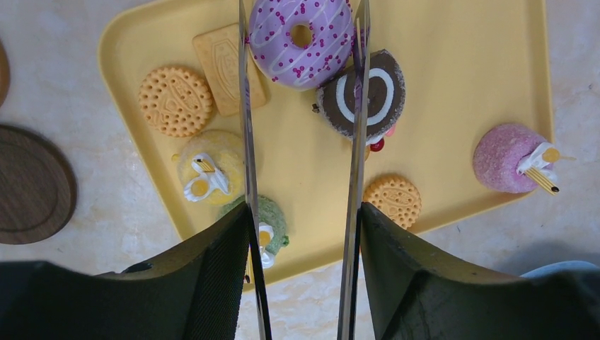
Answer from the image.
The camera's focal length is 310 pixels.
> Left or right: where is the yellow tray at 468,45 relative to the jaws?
Right.
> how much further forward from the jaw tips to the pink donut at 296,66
Roughly 9.0 centimetres.
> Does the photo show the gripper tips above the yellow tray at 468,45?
No.
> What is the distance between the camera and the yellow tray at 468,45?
Roughly 22.9 centimetres.
